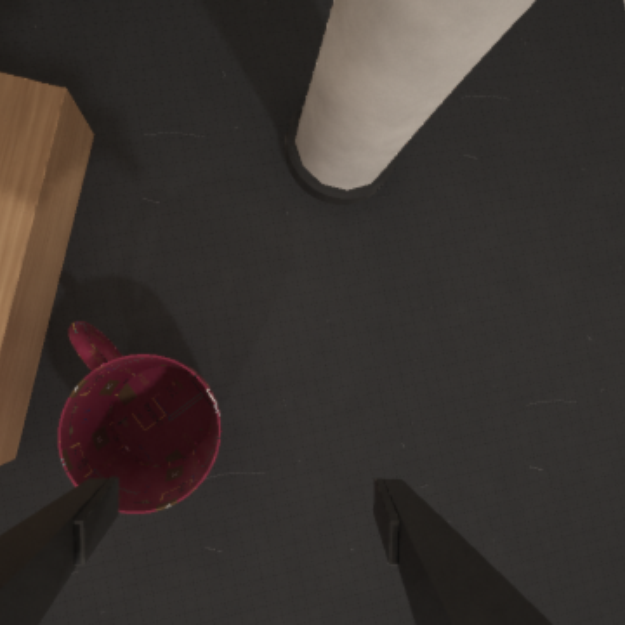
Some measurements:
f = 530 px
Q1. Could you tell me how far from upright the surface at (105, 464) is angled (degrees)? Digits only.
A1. 4

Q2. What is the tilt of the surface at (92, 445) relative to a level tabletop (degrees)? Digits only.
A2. 86

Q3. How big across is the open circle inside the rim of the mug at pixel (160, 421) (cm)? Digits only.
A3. 8.4

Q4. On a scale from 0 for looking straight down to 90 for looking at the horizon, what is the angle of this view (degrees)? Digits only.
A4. 10

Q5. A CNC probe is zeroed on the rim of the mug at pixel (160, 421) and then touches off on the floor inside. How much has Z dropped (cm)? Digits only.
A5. 10.2

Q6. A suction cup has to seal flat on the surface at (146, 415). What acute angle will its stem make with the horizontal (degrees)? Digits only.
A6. 90

